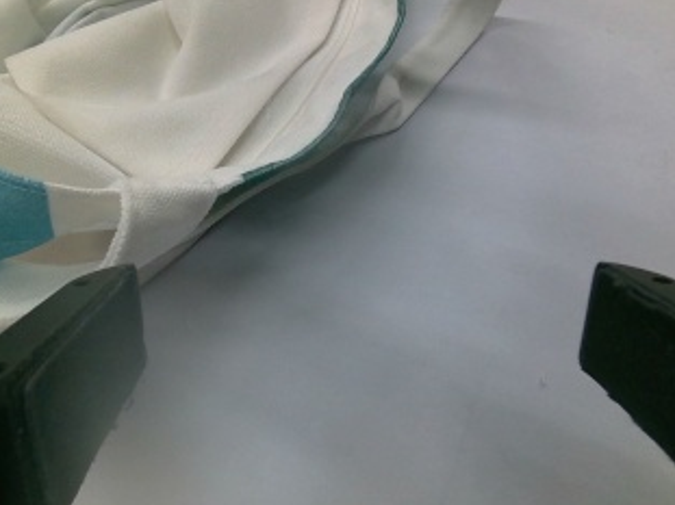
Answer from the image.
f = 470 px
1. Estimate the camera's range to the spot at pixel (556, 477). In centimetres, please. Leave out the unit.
12.5
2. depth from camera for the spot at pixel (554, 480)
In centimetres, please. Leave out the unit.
12.5
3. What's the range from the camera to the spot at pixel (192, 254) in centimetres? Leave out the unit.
18.3
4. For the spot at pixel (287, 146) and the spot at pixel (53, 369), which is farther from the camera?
spot at pixel (287, 146)
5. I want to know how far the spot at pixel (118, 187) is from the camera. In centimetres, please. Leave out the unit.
10.7
